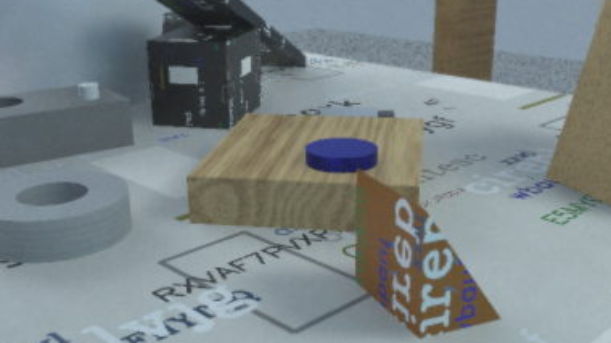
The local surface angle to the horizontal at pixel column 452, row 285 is 90°.
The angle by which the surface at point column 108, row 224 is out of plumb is 0°.
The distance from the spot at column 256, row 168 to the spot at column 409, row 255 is 0.125 meters.
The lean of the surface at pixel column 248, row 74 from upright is 0°.
